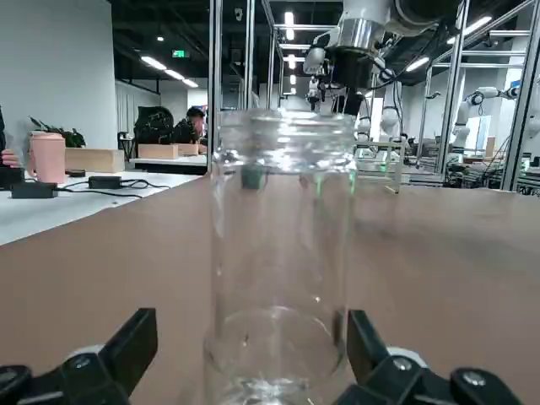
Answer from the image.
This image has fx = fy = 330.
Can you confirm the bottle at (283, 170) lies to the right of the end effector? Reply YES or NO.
YES
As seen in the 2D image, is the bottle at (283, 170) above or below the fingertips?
above
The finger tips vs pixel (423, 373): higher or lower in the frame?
higher
